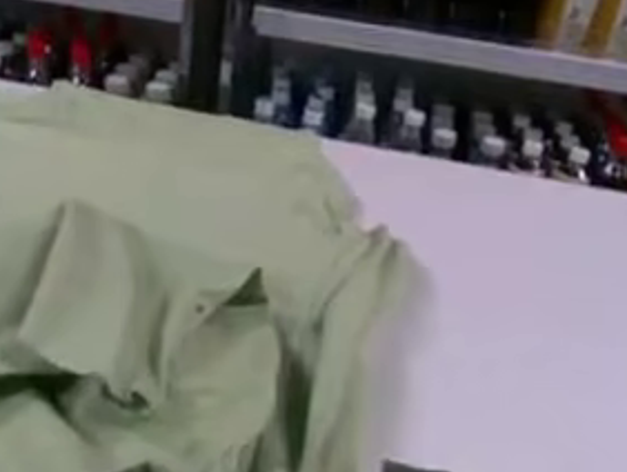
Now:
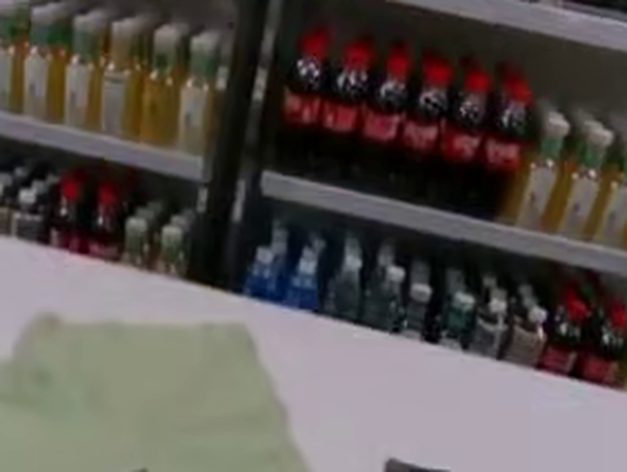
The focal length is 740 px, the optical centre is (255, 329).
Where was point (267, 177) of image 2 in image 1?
[260, 12]
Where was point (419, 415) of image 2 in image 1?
[454, 252]
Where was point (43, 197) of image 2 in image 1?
[9, 58]
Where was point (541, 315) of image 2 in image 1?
[583, 155]
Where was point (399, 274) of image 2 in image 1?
[418, 119]
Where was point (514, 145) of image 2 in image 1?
out of view
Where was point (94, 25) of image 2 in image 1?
out of view
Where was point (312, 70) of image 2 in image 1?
out of view
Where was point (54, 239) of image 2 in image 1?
hidden
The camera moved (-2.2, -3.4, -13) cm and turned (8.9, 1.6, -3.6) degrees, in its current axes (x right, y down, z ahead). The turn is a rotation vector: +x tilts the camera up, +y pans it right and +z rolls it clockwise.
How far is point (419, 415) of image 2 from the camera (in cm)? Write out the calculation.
In image 1: (454, 252)
Lens distortion: small
Without the rotation = (454, 252) rotated by (-8.9, -1.6, 3.6) degrees = (432, 379)
Shift in y = 379 - 415 = -36 px
Pixels from centre = 379 - 329 = 50 px
Depth = (focal length * move down - pixels from centre * move ahead) / shift = (740 * (-3.4) - 50 * (-13)) / (-36) = (-2516 - (-650)) / (-36) = -1866 / (-36) = 51.8 cm
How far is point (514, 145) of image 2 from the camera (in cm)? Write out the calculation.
In image 1: out of view, so can't triangulate
Depth by eye: about 126.0 cm
